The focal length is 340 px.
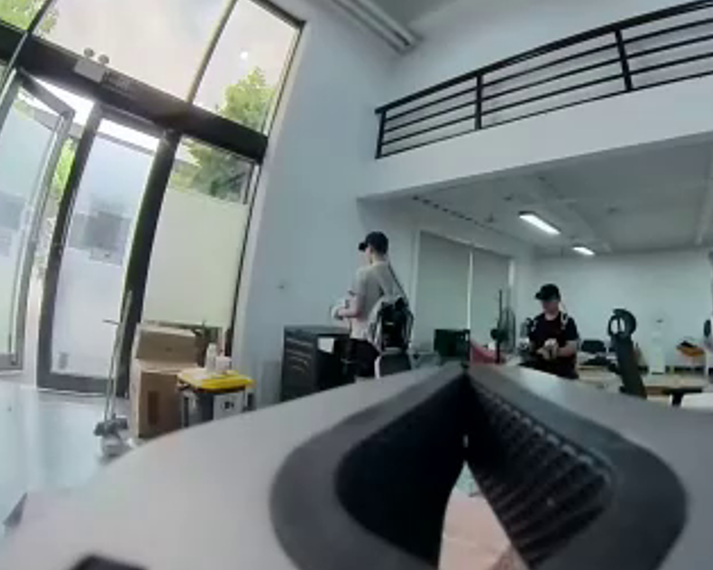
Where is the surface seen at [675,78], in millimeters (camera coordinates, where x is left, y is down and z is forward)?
(-2466, -1539, 1581)

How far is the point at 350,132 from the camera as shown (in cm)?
400.0

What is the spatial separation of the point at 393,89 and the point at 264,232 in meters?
2.597

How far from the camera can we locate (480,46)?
307.8 cm

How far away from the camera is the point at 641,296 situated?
5.061 m

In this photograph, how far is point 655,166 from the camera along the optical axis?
2383 mm

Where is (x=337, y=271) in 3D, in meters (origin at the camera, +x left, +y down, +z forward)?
(0.223, -0.152, 4.053)

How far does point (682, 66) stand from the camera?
1520 mm

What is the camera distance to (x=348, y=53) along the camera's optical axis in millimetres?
3864

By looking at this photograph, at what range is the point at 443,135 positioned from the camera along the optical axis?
11.328ft

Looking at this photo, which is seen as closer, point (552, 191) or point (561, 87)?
point (561, 87)

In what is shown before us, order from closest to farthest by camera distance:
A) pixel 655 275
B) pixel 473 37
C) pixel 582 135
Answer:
1. pixel 582 135
2. pixel 473 37
3. pixel 655 275

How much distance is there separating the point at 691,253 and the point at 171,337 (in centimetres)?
762.4

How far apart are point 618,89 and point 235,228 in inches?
153.98

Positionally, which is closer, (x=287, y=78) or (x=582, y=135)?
(x=582, y=135)

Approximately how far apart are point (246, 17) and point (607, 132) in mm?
4066

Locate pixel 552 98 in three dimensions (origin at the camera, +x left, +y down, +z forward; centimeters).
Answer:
(-176.4, -168.5, 246.2)

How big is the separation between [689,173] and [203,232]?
197.85 inches

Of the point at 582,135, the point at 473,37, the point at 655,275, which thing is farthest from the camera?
the point at 655,275

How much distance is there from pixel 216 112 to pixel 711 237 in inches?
295.71

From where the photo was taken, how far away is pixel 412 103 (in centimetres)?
381.4

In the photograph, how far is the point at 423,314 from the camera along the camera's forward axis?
5053 millimetres
